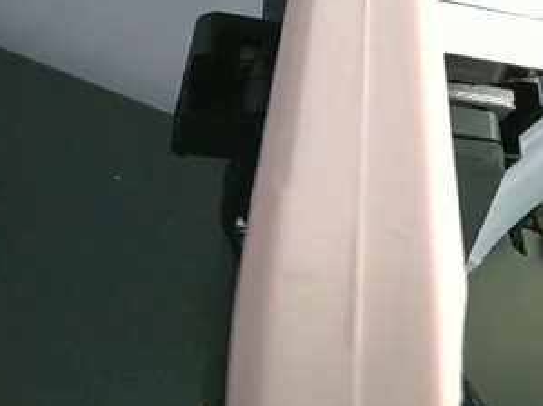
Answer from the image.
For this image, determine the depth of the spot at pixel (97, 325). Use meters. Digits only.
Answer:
0.480
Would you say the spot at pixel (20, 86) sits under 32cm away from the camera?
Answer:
no
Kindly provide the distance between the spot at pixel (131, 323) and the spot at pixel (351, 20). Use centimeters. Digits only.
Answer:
43.4
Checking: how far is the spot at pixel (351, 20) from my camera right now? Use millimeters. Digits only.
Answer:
83
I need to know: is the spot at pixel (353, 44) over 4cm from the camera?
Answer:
yes
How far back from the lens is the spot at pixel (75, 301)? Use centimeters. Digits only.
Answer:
48.8
